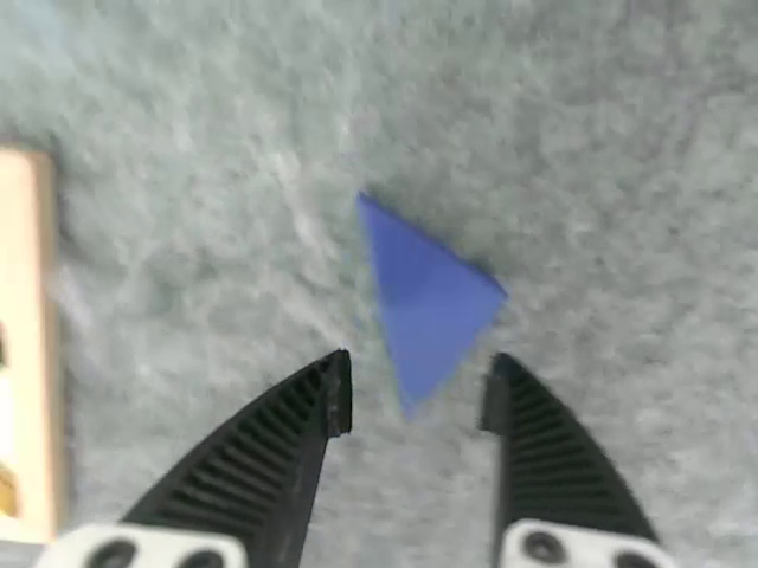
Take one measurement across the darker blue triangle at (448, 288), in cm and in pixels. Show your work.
Physical size ≈ 3.3 cm
Endpoints: (379, 304), (496, 278)
Size in the image = √((496 − 379)² + (304 − 278)²) = 120 px
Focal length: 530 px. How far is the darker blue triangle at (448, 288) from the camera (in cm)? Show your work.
Distance = focal length × physical size ÷ size in the image = 530 × 3.3 ÷ 120 = 14.6 cm
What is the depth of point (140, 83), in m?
0.13
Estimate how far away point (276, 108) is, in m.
0.13
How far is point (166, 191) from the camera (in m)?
0.14
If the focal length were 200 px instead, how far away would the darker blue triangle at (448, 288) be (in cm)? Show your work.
Distance = focal length × physical size ÷ size in the image = 200 × 3.3 ÷ 120 = 5.5 cm
